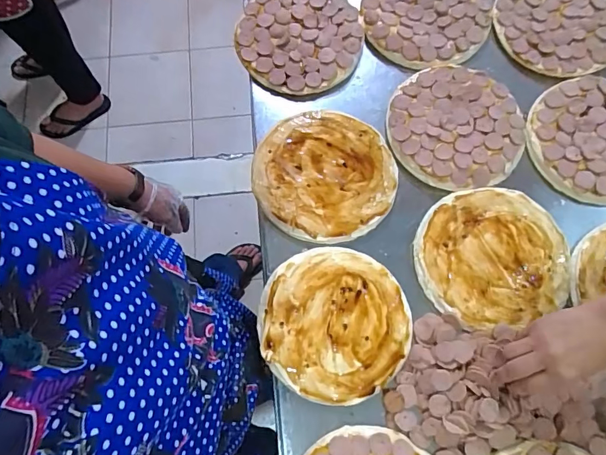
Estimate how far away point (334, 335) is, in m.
0.548
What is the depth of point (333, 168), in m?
0.609
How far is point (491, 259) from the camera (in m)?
0.583
